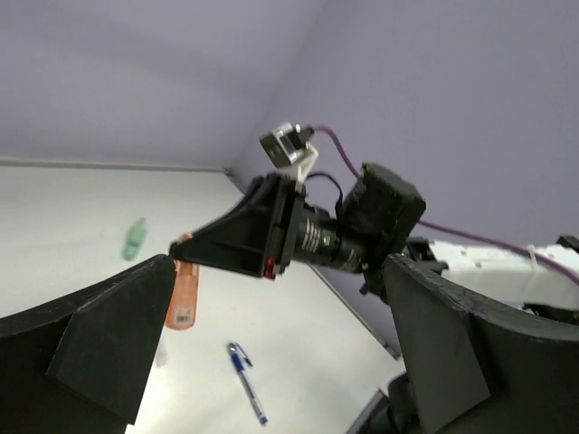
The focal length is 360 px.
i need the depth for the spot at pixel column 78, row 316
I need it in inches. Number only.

3.3

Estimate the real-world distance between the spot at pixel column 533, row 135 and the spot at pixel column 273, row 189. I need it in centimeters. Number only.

60.3

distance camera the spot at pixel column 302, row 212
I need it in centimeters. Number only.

33.0

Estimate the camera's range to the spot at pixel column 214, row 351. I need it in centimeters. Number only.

55.8

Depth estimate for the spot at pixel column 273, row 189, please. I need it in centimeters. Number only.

32.8

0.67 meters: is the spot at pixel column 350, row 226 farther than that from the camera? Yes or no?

no

